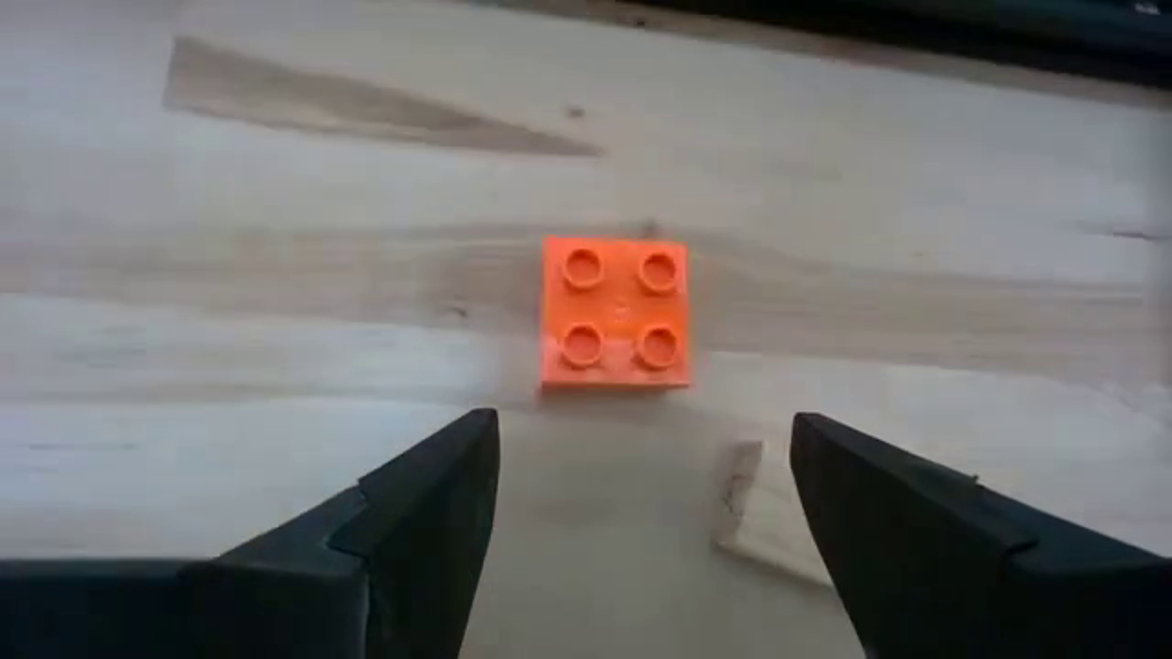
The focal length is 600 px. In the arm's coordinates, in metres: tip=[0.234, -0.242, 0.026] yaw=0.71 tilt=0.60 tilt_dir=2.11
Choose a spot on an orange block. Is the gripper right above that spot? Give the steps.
Orange block: at (618, 317)
Going straight down, the gripper lands at: (625, 441)
Error right in the image: about -0.005 m
Error up in the image: about 0.025 m
Image right, in the arm's axes = (cos(yaw), sin(yaw)) = (cos(0.71), sin(0.71)) = (0.758, 0.652)
Image up, in the arm's axes = (-sin(yaw), cos(yaw)) = (-0.652, 0.758)
Move = error right * image right + error up * image up = -0.005 * (0.758, 0.652) + 0.025 * (-0.652, 0.758) = (-0.020, 0.016) m
New position = tip + move = (0.234, -0.242) + (-0.020, 0.016) = (0.214, -0.226) m
Distance to move = sqrt((-0.020)^2 + 0.016^2) = 0.026 m
Lined up (within 0.02 m)? 0.026 >= 0.02, so no
